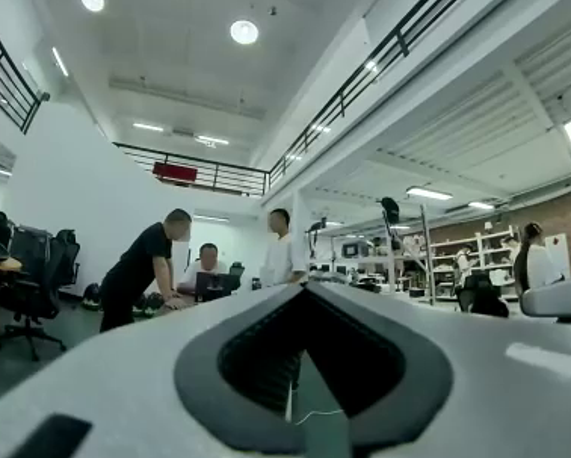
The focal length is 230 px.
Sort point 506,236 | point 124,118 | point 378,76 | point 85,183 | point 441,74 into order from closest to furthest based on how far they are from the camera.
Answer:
1. point 441,74
2. point 378,76
3. point 85,183
4. point 506,236
5. point 124,118

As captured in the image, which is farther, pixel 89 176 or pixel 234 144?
pixel 234 144

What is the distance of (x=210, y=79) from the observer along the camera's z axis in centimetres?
530.0

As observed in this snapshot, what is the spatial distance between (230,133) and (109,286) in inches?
296.63

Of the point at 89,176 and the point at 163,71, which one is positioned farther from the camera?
the point at 163,71

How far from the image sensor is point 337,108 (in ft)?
10.288

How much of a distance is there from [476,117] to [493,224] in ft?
14.853

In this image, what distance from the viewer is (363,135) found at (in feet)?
7.320

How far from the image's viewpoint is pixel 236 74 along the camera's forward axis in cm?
512.8

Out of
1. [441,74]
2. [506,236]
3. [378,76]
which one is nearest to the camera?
[441,74]

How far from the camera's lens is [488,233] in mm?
4887

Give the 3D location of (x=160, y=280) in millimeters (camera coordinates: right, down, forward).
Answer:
(-858, 382, 1519)

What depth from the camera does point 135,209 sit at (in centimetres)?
376.5

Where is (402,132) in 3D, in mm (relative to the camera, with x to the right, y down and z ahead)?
(1203, -947, 2002)

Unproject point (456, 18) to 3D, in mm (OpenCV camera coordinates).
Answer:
(1343, -1539, 995)

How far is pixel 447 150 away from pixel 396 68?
5.570 ft

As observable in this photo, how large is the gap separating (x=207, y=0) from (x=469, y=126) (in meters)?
5.252

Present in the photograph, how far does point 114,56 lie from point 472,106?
7890mm

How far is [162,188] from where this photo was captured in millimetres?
4048

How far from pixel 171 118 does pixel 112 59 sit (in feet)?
9.399

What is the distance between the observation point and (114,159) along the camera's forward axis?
3.632m

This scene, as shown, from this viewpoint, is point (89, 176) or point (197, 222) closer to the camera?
point (89, 176)

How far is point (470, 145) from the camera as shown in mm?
2498
